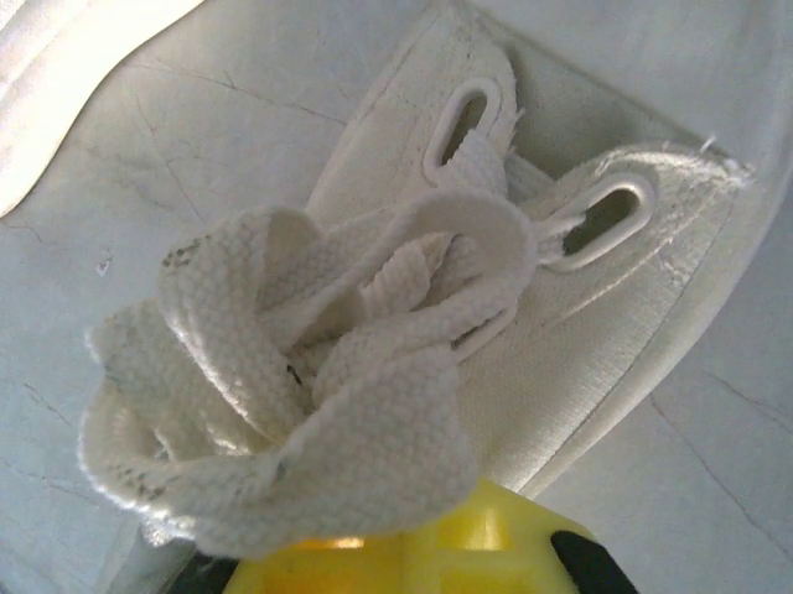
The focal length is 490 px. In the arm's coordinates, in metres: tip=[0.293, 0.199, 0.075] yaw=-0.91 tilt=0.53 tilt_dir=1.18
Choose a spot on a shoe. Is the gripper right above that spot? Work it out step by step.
Shoe: at (62, 46)
Spot straight below the gripper: (455, 408)
Offset right in the image ≈ -0.132 m
Offset up in the image ≈ 0.125 m
Image right, in the arm's axes = (cos(yaw), sin(yaw)) = (cos(-0.91), sin(-0.91)) = (0.614, -0.790)
Image up, in the arm's axes = (-sin(yaw), cos(yaw)) = (0.790, 0.614)
Move = offset right · image right + offset up · image up = -0.132 · (0.614, -0.790) + 0.125 · (0.790, 0.614) = (0.018, 0.181) m
New position = tip + move = (0.293, 0.199) + (0.018, 0.181) = (0.311, 0.380) m
Length of the move = √(0.018² + 0.181²) = 0.182 m
Lined up (within 0.02 m)? 0.182 ≥ 0.02, so no
